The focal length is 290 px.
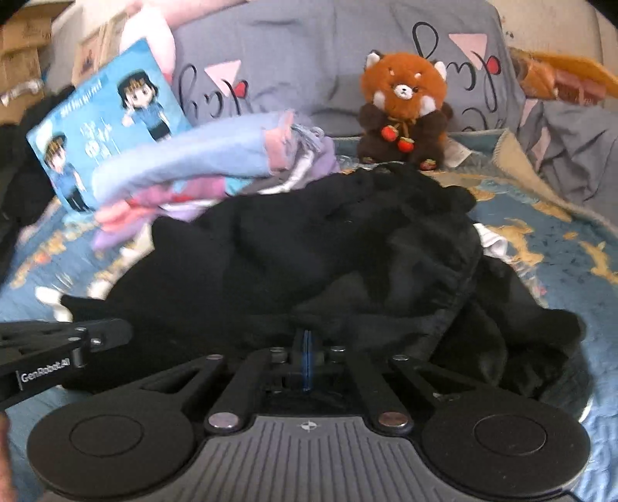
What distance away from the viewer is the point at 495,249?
0.223 meters

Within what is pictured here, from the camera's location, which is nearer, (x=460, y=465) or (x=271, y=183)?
(x=460, y=465)

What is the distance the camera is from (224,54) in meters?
0.538

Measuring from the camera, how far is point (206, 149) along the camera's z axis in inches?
12.00

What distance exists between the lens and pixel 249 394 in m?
0.064

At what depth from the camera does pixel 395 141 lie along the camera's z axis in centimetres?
43.9

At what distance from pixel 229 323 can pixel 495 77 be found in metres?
0.721

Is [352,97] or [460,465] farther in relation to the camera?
[352,97]

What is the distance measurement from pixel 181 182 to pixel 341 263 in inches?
9.46

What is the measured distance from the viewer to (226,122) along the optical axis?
15.26 inches

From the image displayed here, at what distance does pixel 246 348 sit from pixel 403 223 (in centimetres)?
17.1

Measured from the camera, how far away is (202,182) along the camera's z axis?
323 mm

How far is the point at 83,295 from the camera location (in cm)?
26.8

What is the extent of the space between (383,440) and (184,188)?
0.352 meters

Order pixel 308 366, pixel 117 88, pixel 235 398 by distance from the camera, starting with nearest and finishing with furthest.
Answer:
pixel 235 398
pixel 308 366
pixel 117 88

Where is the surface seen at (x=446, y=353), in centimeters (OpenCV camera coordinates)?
(7.2, 4.4, 13.4)

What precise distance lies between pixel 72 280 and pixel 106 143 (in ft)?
1.018

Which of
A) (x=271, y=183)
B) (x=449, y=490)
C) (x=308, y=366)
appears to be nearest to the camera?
(x=449, y=490)

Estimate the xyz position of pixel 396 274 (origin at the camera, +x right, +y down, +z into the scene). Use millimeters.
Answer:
(56, 4, 182)

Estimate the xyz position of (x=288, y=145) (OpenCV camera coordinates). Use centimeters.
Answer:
(-2.7, -15.6, 33.7)

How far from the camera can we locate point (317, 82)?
1.753 feet

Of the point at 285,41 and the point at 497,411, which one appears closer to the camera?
the point at 497,411

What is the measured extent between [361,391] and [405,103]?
0.461 m
